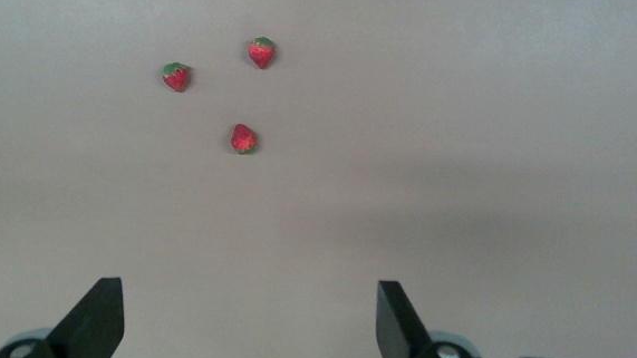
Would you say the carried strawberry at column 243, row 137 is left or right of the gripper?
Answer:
left
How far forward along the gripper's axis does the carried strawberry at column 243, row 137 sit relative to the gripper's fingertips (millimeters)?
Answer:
396mm
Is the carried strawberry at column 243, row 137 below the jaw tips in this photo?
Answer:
no
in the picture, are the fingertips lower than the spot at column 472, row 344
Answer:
no
